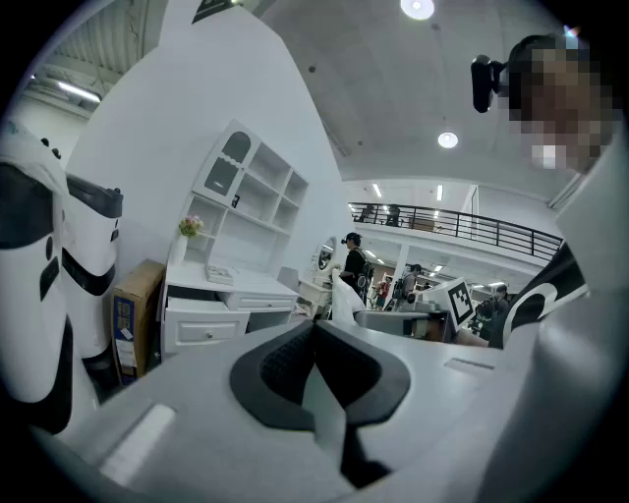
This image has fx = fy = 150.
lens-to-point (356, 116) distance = 348 centimeters
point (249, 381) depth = 4 centimeters
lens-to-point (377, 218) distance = 525 centimeters
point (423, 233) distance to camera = 393 centimeters
